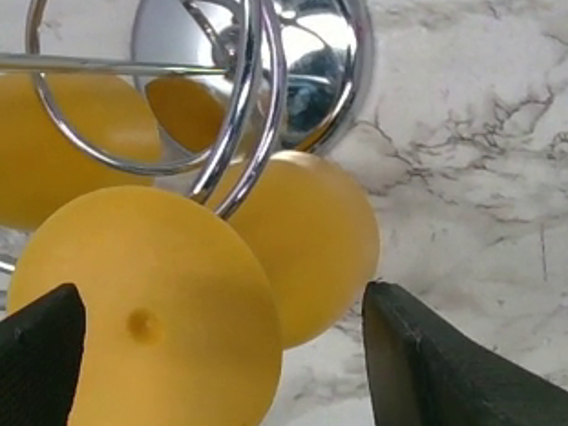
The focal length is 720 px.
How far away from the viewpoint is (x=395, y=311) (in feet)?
0.40

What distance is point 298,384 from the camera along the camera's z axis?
0.45 m

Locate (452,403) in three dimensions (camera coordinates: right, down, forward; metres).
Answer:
(0.020, 0.023, 0.086)

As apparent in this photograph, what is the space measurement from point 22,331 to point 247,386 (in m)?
0.07

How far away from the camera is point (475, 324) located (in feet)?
1.37

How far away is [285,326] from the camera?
0.25m

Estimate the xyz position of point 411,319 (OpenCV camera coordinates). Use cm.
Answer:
(2.1, 1.7, 11.8)

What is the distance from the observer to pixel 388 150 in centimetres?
41.7

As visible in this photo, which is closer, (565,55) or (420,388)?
(420,388)

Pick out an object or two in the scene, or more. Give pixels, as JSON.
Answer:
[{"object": "wine glass rack", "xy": [316, 53]}]

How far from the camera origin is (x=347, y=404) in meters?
0.45

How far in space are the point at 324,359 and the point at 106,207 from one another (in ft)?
0.96

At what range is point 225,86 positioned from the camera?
411mm

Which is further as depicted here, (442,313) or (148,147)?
(442,313)

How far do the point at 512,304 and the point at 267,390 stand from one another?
0.901 feet

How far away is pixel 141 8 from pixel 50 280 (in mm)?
279

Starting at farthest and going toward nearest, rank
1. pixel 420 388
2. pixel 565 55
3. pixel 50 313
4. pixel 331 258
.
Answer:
pixel 565 55, pixel 331 258, pixel 50 313, pixel 420 388

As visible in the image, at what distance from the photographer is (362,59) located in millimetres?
403
